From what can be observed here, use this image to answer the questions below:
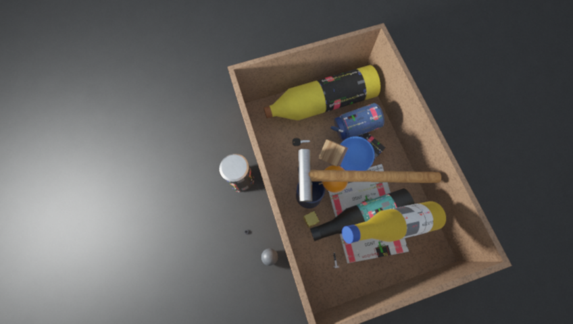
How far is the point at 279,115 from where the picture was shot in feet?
2.657

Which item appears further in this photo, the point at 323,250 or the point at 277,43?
the point at 277,43

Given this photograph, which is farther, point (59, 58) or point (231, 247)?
point (59, 58)

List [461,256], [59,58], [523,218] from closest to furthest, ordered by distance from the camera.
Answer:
[461,256]
[523,218]
[59,58]

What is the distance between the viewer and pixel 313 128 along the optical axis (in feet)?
2.790

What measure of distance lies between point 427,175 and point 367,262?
25.5 centimetres

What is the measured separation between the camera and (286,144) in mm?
836

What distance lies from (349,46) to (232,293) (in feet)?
2.221

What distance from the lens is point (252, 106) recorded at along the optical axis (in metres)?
0.872

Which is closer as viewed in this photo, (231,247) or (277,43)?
(231,247)

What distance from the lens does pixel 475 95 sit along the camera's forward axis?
885mm

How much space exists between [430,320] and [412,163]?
0.376 metres

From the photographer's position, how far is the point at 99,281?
0.733m

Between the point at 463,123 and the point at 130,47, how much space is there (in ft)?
3.323

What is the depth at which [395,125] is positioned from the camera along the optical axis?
83.4 cm

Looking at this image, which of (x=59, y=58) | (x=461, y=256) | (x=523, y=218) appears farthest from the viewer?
(x=59, y=58)

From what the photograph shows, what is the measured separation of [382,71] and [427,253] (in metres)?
0.479

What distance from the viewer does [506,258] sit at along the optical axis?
0.585m

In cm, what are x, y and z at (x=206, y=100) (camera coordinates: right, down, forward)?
(-23.2, -17.9, 88.1)

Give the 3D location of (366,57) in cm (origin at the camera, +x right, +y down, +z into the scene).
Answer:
(22.4, -29.4, 85.4)

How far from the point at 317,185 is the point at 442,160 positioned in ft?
0.961

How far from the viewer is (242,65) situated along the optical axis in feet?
2.358

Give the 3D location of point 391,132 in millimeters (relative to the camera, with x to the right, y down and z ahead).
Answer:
(292, -82, 846)
